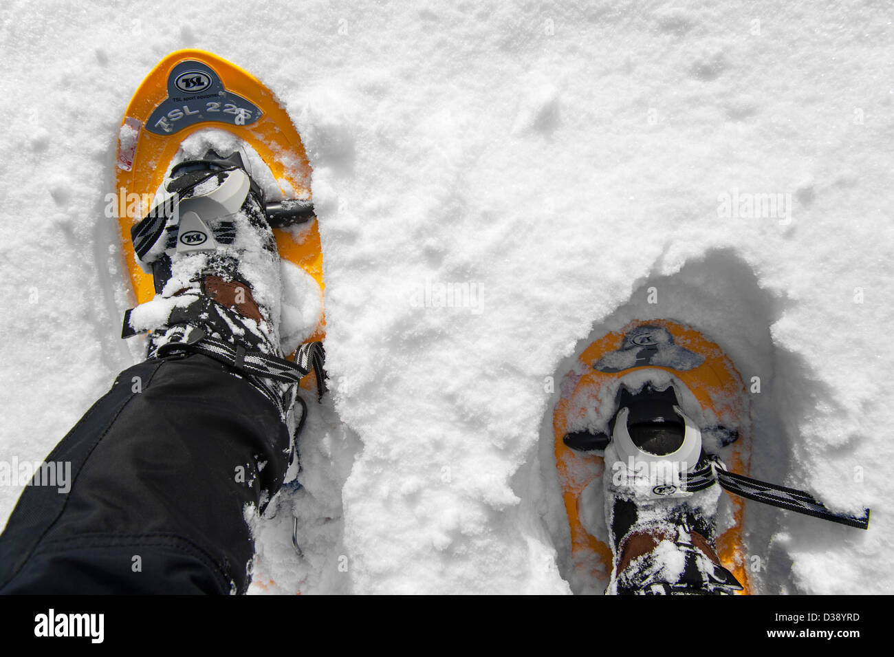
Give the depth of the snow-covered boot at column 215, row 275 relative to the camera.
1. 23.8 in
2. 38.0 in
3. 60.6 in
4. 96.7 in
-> 1
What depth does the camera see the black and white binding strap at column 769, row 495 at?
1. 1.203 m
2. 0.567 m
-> 2
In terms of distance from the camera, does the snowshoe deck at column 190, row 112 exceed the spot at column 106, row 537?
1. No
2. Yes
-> 2
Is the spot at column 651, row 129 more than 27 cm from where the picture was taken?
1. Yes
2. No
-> 1
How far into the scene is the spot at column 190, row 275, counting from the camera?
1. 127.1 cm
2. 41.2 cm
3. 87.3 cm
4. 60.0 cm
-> 4
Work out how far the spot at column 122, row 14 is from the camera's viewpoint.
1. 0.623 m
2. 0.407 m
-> 1
